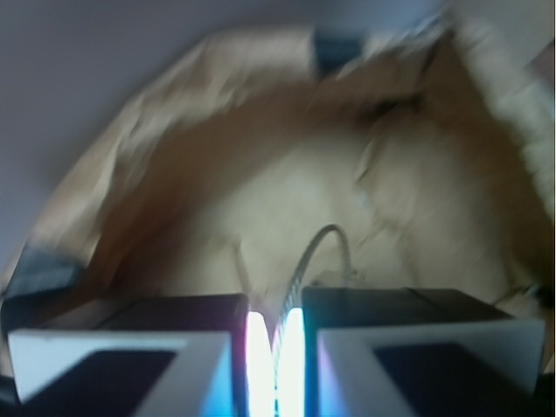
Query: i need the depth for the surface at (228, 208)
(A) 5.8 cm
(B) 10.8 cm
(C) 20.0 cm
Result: (C) 20.0 cm
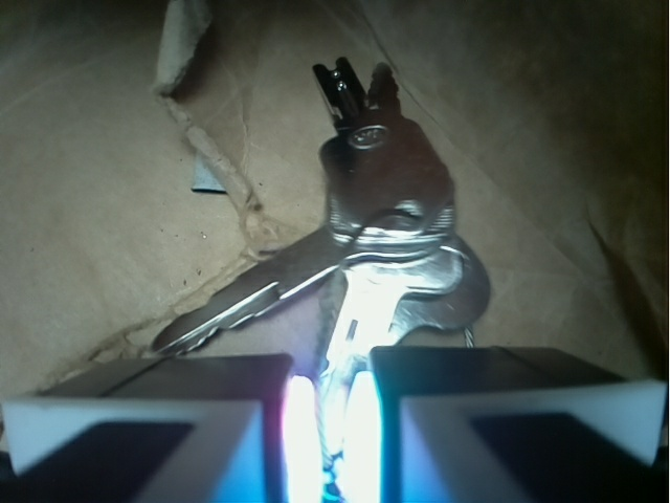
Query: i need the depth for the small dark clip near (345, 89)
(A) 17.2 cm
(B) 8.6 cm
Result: (B) 8.6 cm
